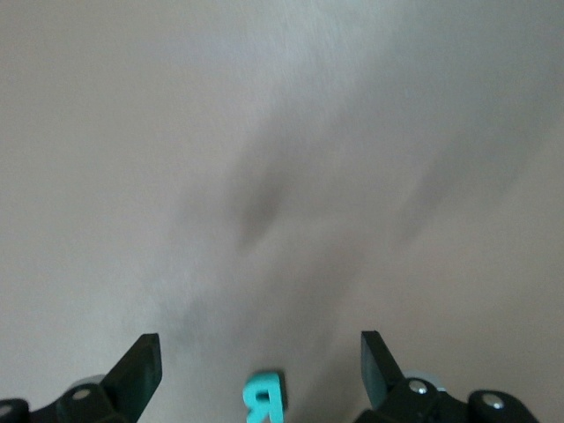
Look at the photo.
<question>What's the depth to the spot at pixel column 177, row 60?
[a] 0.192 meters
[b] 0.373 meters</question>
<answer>[a]</answer>
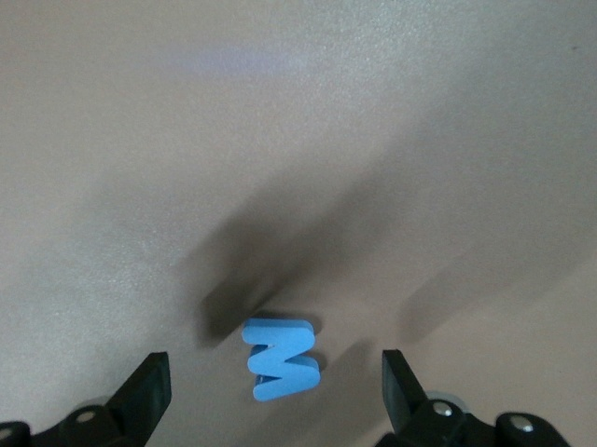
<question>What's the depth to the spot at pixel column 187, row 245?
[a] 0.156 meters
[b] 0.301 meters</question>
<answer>[a]</answer>
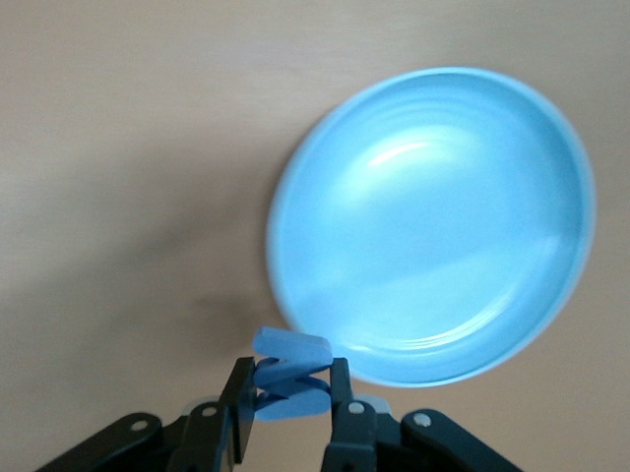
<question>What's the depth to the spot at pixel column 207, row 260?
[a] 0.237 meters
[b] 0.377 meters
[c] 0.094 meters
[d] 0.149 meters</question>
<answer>[a]</answer>
